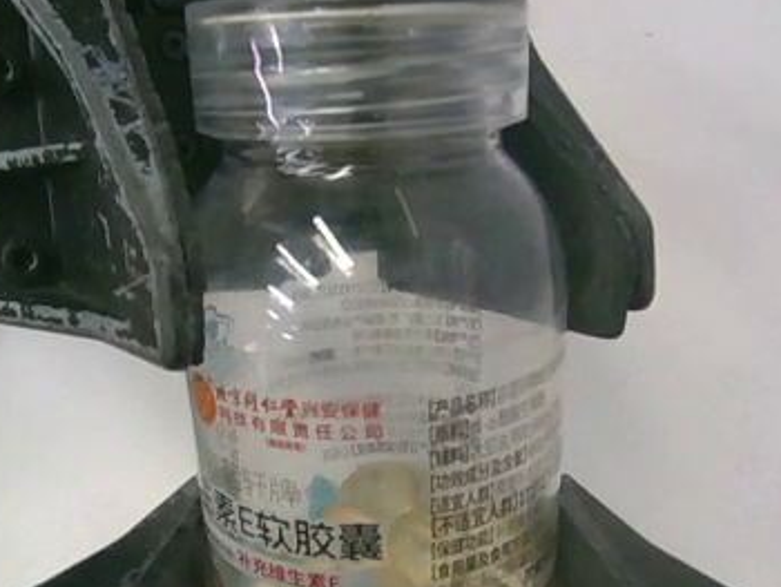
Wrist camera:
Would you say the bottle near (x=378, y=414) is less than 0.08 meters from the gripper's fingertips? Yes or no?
Yes.

